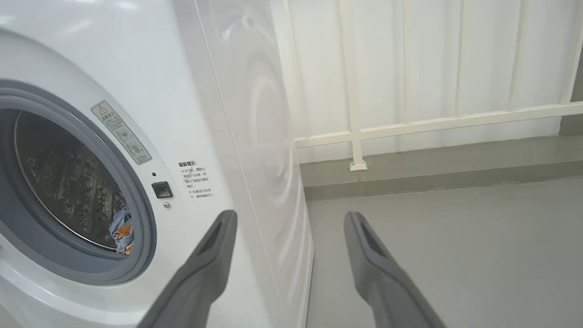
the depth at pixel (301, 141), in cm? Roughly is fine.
127 cm
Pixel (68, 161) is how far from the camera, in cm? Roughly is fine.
66 cm
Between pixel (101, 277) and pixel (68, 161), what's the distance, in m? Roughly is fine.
0.39 m
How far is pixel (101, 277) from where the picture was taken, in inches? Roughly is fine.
17 in
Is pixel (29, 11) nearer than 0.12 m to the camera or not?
no
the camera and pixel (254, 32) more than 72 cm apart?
no
